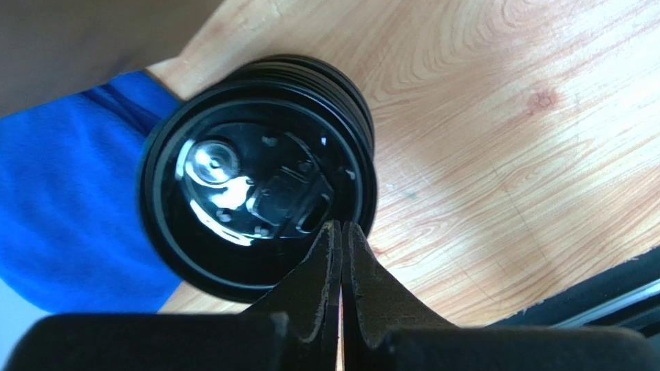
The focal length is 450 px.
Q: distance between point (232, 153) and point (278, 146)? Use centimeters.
1.7 cm
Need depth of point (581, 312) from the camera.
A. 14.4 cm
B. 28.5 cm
B.
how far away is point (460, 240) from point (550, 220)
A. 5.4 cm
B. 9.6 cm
A.
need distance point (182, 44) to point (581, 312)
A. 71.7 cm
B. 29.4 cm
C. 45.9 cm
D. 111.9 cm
B.
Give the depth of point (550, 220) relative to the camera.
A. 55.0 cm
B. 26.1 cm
B.
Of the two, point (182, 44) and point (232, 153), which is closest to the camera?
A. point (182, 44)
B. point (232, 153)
B.
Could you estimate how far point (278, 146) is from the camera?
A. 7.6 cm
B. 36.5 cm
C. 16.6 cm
C.
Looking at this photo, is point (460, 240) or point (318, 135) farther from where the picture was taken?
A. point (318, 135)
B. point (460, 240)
B.
